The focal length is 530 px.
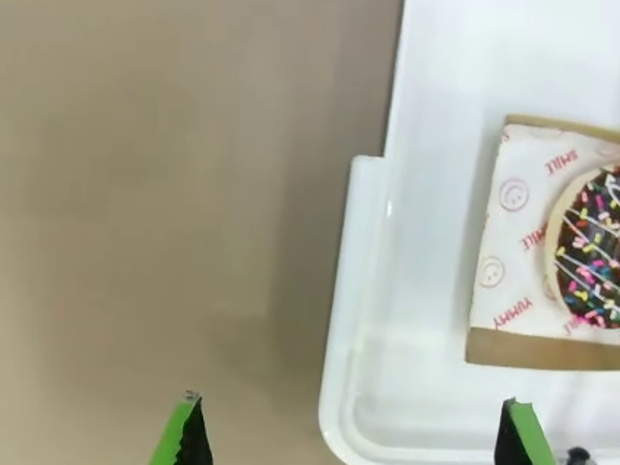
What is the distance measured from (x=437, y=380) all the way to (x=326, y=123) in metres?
0.163

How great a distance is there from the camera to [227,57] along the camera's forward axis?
27.5 centimetres

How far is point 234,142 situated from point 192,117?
27mm

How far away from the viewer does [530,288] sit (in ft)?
0.953

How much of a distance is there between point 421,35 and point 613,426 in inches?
11.15

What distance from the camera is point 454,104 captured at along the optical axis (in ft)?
0.903

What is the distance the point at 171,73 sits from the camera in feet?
0.905

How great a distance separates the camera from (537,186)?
0.274 metres

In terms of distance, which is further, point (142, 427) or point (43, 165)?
point (142, 427)

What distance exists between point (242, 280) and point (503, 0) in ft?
0.710

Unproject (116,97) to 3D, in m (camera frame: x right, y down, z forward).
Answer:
(-0.108, -0.076, 0.277)

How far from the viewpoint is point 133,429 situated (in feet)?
1.049

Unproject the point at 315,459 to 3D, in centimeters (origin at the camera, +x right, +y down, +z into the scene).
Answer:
(0.3, 14.8, 32.5)

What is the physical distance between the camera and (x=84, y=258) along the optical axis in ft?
0.969

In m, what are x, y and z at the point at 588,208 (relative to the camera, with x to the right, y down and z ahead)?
(0.143, -0.014, 0.248)

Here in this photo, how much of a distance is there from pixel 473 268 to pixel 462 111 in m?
0.088

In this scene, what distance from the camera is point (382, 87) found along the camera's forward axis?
0.912 ft

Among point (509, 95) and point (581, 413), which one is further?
point (581, 413)

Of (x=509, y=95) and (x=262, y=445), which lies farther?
(x=262, y=445)

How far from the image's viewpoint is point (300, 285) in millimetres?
300

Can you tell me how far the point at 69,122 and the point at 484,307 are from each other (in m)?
0.261
